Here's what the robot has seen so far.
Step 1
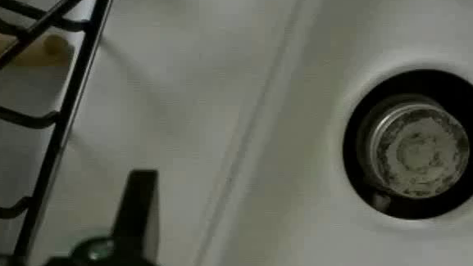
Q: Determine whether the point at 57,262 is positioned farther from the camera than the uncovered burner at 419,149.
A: no
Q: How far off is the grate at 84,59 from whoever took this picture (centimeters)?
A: 35 cm
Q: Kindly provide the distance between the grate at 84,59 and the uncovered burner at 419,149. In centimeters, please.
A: 21 cm
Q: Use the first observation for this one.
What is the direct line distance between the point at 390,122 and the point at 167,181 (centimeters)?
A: 14 cm
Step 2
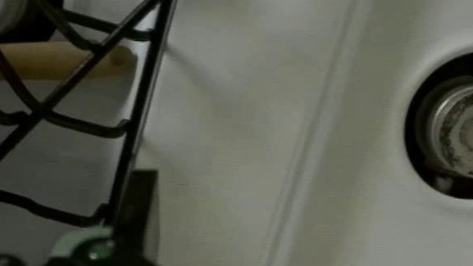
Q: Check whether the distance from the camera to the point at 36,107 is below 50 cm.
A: yes
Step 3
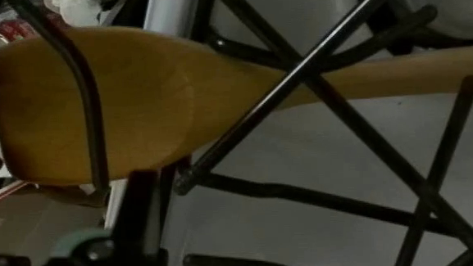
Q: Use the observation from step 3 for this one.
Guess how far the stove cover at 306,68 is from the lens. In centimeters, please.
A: 23 cm
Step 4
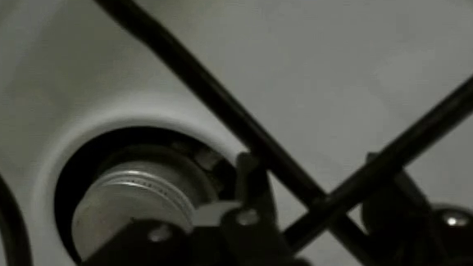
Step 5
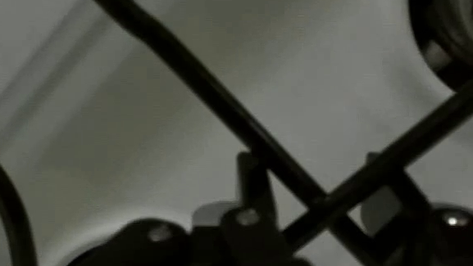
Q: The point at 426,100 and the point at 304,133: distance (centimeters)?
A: 5 cm
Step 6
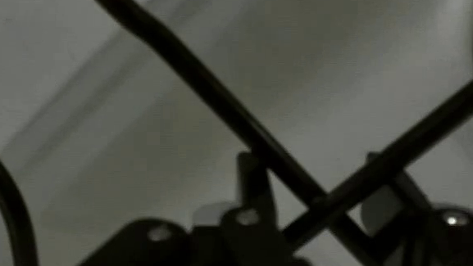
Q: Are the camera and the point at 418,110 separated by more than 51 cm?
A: no
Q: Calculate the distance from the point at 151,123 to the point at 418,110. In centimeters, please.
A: 10 cm
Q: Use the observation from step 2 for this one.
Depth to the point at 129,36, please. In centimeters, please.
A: 34 cm
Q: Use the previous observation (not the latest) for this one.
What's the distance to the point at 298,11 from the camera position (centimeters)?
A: 23 cm
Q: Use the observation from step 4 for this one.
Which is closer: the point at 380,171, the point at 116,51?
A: the point at 380,171
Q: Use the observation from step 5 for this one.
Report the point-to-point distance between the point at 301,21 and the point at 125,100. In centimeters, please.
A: 8 cm
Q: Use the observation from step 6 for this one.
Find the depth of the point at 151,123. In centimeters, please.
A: 23 cm
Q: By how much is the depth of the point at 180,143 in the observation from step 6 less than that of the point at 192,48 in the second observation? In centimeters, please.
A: 12 cm
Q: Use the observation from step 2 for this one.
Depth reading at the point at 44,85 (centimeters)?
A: 37 cm
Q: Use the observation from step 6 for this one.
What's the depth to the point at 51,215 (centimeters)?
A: 25 cm
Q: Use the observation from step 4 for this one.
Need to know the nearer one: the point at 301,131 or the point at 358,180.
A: the point at 358,180
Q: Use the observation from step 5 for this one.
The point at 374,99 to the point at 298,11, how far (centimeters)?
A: 5 cm
